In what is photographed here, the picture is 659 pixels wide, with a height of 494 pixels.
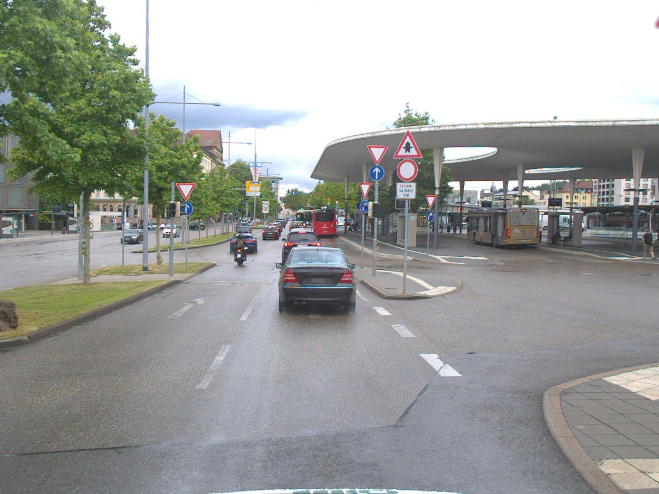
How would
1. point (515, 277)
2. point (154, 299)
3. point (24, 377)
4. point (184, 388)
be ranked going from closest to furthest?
1. point (184, 388)
2. point (24, 377)
3. point (154, 299)
4. point (515, 277)

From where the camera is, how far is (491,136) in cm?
4354

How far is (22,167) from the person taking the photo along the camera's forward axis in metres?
18.7

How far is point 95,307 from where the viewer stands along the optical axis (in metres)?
14.2

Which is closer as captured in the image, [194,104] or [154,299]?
[154,299]

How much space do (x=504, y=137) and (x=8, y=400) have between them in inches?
1603

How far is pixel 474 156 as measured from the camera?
212 ft

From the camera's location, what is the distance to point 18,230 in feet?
253

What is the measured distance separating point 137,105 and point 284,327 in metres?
10.5

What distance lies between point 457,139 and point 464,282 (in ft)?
78.7

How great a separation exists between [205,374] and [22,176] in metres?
13.6

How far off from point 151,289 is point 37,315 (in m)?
6.55

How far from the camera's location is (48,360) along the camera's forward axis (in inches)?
341

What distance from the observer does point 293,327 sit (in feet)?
39.4

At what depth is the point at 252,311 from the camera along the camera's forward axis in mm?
14412

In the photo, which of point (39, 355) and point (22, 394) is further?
point (39, 355)

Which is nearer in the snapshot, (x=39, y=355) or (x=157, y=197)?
(x=39, y=355)

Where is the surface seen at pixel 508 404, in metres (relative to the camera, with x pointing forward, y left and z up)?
(6.65, -1.77, -1.49)

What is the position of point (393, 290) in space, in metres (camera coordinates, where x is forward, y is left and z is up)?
(19.17, -1.83, -1.18)

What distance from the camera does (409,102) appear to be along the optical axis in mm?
60383

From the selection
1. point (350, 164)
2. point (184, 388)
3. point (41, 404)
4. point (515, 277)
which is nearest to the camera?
point (41, 404)

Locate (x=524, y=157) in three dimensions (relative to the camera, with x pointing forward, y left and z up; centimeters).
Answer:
(5644, -1637, 723)

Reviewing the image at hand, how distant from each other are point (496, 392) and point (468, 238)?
61.8 meters
